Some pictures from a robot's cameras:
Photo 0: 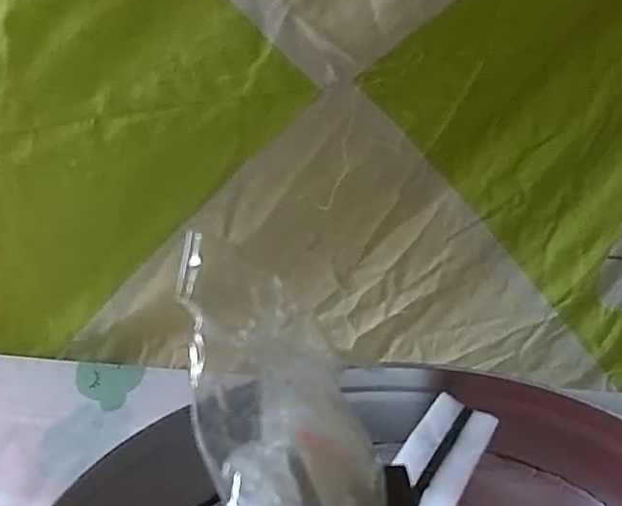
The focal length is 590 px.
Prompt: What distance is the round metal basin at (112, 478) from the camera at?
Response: 173 mm

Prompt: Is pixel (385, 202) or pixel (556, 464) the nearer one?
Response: Pixel (556, 464)

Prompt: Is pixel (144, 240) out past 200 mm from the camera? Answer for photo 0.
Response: Yes

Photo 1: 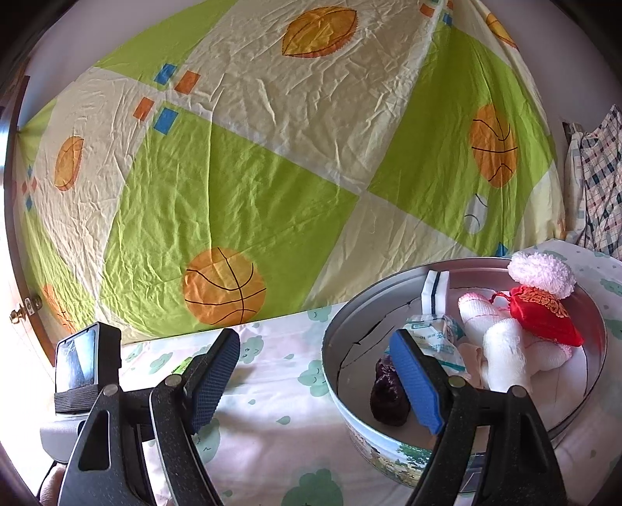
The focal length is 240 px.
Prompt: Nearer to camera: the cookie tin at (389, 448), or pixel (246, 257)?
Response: The cookie tin at (389, 448)

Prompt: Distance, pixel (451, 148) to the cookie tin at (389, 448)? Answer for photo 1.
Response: 426 mm

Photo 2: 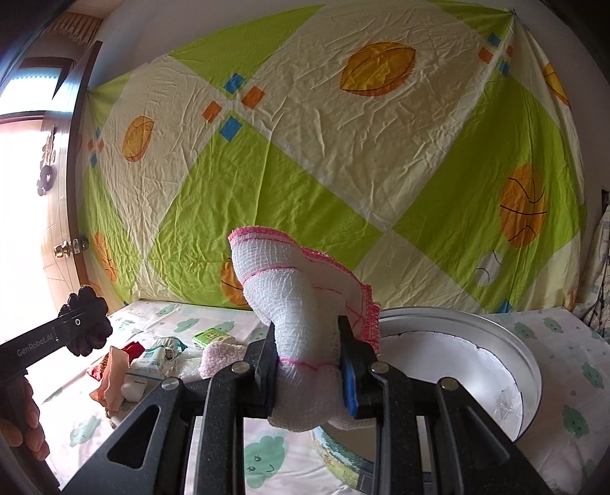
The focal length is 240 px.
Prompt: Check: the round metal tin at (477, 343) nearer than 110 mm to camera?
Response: No

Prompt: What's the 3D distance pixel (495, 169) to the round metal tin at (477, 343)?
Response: 304 mm

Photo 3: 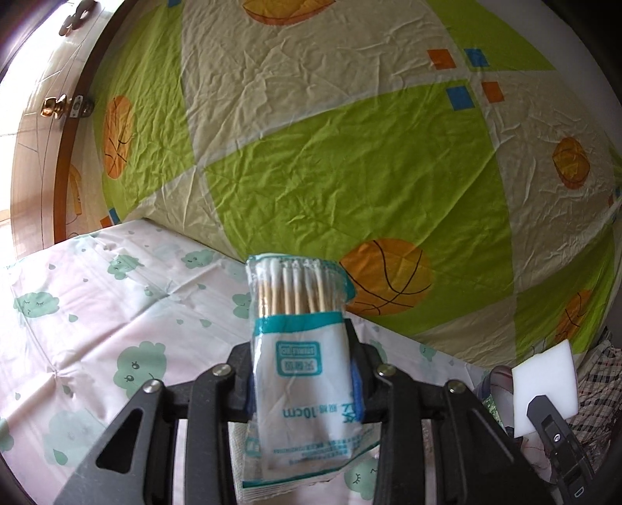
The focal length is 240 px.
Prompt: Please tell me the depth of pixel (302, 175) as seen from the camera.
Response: 290 mm

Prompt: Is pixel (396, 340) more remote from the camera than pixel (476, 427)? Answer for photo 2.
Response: Yes

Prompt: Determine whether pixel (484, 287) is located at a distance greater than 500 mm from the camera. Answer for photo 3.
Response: No

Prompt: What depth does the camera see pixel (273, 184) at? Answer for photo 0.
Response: 292 mm

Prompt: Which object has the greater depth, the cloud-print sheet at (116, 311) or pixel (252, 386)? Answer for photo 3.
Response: The cloud-print sheet at (116, 311)

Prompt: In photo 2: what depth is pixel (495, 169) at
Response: 298 mm

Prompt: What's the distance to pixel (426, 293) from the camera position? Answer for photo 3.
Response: 325 mm

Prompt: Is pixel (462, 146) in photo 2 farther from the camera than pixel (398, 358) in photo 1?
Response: Yes

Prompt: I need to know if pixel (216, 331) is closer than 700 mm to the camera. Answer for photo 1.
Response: Yes

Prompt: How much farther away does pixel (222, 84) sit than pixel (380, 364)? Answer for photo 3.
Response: 171 mm

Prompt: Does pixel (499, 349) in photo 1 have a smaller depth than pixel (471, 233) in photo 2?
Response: Yes

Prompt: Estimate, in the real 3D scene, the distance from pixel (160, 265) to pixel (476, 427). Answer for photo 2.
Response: 609 mm

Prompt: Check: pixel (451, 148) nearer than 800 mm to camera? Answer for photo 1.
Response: Yes

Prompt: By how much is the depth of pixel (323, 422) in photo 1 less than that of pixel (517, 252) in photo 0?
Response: 145 mm

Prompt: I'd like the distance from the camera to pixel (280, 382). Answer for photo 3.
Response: 77 mm

